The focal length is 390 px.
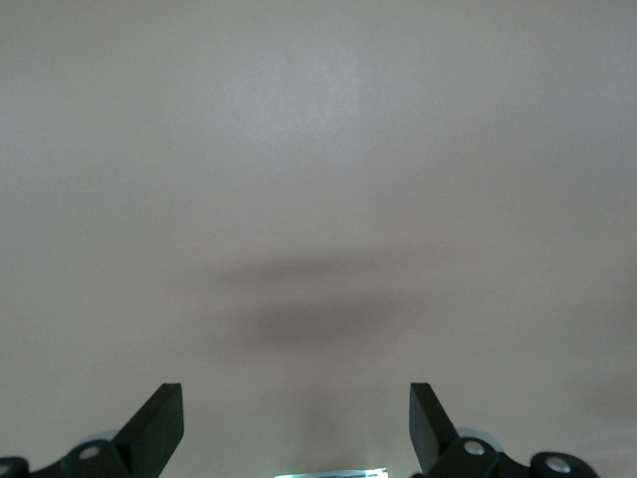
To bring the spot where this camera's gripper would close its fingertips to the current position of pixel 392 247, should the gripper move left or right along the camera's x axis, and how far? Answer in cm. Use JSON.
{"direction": "right", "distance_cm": 11.6}

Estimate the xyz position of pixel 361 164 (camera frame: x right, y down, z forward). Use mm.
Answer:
(57, -111, 547)

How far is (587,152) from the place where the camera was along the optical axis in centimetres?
54.9

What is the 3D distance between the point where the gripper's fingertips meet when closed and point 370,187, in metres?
0.423

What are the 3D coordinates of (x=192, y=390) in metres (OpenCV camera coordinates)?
(-0.206, 0.236, 0.613)

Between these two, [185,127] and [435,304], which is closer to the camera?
[185,127]

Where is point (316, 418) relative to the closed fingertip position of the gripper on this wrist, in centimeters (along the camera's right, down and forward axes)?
(0.1, 22.4, 46.4)

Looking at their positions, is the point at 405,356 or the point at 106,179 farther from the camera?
the point at 405,356

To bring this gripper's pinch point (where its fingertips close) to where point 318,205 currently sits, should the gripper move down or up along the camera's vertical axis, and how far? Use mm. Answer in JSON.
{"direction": "up", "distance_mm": 117}

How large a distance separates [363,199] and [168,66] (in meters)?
0.322

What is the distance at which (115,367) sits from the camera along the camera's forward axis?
0.604 m

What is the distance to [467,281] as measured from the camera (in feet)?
1.919

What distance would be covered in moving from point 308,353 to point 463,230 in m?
0.301

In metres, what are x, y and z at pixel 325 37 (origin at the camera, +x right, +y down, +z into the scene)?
(0.006, -0.275, 0.512)

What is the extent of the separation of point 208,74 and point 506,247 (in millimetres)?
493

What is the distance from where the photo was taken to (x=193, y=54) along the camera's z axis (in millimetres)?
513

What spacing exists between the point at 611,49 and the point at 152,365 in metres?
0.807

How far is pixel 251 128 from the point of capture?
535mm

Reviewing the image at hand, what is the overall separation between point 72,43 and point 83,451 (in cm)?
58.2

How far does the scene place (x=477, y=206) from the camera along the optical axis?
0.562 metres

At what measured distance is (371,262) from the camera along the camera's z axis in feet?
1.894

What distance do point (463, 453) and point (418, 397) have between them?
0.111 feet

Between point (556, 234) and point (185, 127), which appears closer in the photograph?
point (185, 127)

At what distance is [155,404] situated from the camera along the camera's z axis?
0.429ft

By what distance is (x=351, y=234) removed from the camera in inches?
22.36
